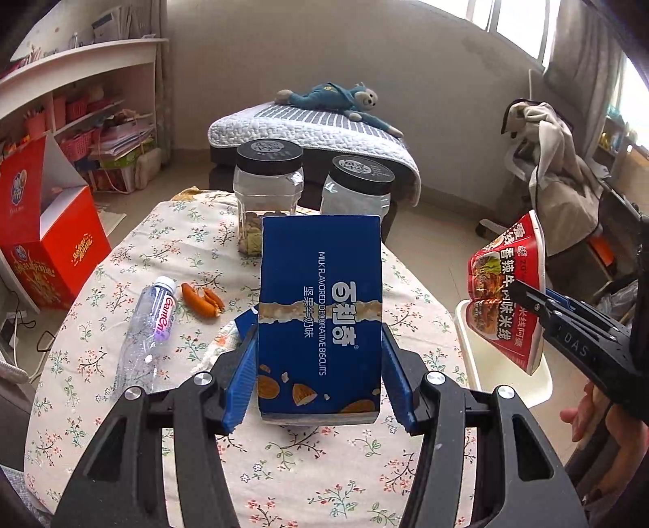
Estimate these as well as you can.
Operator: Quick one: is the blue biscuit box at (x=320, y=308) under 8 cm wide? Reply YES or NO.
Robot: YES.
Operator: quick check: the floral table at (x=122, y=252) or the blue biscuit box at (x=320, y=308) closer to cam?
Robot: blue biscuit box
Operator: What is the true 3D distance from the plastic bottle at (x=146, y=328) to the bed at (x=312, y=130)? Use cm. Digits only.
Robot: 56.6
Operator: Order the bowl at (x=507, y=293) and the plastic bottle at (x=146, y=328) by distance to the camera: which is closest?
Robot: bowl
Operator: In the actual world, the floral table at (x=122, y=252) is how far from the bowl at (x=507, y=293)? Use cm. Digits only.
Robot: 55.6
